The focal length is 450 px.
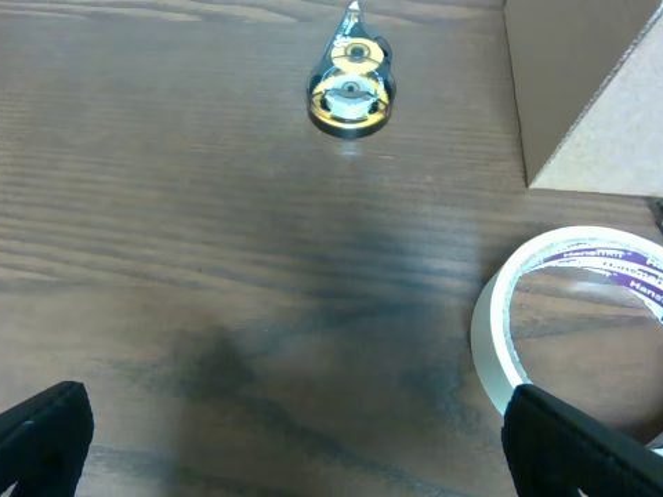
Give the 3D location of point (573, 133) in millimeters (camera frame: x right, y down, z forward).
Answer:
(98, -47, 190)

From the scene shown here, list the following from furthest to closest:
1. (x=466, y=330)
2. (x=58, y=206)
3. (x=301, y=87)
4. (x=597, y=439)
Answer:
1. (x=301, y=87)
2. (x=58, y=206)
3. (x=466, y=330)
4. (x=597, y=439)

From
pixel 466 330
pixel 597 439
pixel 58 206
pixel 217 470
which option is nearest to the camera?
pixel 597 439

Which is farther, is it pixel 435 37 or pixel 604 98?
pixel 435 37

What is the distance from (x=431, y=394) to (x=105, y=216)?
0.170 m

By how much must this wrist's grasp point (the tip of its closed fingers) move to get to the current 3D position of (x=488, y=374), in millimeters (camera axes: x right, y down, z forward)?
(67, 13, 77)

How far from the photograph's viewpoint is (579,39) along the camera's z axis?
18.8 centimetres

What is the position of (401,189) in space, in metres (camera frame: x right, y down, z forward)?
(0.034, -0.029, 0.224)

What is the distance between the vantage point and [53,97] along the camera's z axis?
245 mm

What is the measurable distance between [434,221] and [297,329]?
82 millimetres

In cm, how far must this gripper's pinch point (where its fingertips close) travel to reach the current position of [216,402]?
9.4

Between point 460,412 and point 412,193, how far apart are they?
0.332 ft

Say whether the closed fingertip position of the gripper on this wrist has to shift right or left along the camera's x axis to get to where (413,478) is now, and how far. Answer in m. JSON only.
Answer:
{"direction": "right", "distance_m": 0.039}

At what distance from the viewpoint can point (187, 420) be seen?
0.172 meters

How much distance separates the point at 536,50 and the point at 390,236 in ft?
0.395

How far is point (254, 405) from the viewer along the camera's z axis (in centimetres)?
17.6

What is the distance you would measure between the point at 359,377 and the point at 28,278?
15.7 centimetres

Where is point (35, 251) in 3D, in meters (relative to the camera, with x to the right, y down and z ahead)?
(-0.142, 0.002, 0.202)

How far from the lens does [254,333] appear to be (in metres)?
0.189

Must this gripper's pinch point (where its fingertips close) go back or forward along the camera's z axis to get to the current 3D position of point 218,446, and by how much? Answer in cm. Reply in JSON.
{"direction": "forward", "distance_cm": 7.4}

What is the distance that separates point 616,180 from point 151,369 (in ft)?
0.730

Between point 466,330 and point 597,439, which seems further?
point 466,330

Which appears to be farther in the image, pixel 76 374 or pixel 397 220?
pixel 397 220

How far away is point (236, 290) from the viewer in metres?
0.197

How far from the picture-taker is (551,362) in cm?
18.8

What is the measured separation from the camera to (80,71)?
25.5 cm

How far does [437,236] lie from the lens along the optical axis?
212 mm
